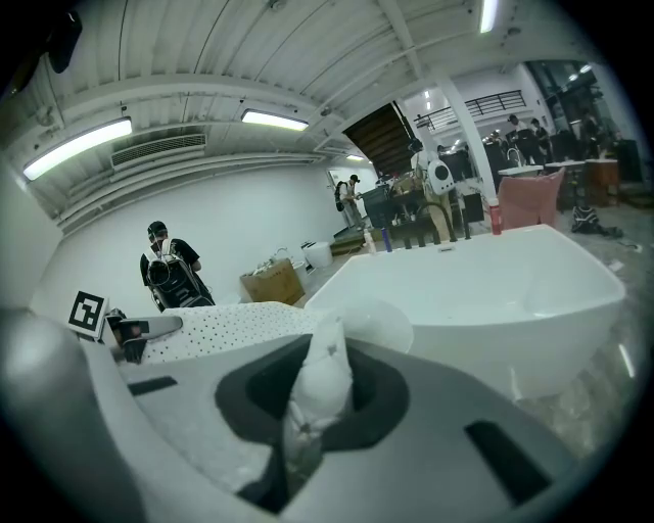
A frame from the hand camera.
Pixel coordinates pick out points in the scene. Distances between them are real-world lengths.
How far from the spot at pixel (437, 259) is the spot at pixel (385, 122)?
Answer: Approx. 3.81 meters.
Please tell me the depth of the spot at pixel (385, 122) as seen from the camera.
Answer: Approx. 2.68 meters.
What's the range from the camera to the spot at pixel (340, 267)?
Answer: Approx. 2.92 meters.
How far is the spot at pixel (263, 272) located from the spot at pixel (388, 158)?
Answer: Approx. 4.30 meters.
